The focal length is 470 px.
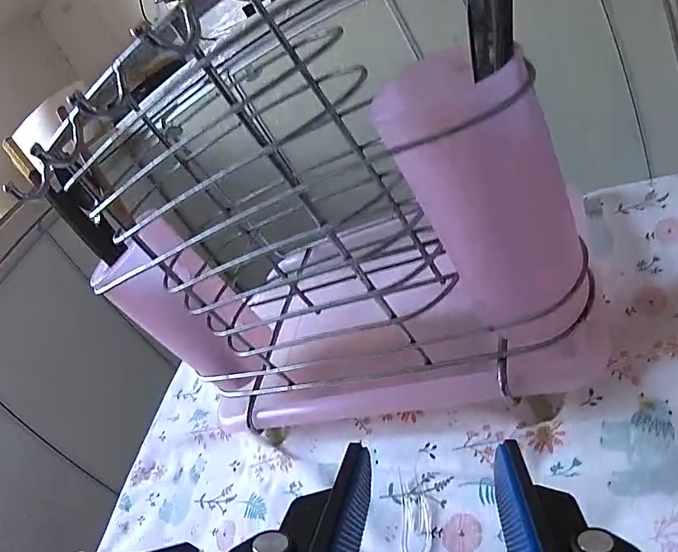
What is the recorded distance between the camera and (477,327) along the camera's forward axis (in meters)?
0.232

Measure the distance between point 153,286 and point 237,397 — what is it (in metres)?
0.107

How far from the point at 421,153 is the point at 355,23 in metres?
0.848

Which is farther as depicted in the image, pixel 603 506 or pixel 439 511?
pixel 439 511

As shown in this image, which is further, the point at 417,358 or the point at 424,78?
the point at 417,358

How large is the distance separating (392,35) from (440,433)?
0.841 m

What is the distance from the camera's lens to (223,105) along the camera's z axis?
103.5 centimetres

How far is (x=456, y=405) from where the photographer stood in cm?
25.4

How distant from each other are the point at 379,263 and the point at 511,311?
0.147 metres

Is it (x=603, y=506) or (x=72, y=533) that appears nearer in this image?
(x=603, y=506)

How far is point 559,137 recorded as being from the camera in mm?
898

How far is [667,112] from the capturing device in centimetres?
77.7

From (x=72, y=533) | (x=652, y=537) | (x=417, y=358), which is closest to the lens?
(x=652, y=537)

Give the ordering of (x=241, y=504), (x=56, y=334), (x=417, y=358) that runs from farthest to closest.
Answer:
(x=56, y=334)
(x=241, y=504)
(x=417, y=358)

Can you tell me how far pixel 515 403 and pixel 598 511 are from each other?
0.071m

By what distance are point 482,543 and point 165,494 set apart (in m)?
0.276

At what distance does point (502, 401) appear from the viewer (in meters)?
0.239

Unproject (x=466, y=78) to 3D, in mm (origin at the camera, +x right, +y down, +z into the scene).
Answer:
(41, -70, 151)

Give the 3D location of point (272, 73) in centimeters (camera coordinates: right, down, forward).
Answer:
(-16.3, -44.4, 97.0)

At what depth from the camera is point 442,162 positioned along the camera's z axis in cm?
15.6

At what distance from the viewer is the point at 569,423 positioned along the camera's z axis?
20.5cm

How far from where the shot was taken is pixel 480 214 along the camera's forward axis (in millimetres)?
170

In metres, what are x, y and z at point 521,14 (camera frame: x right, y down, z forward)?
(0.319, -0.519, 0.761)
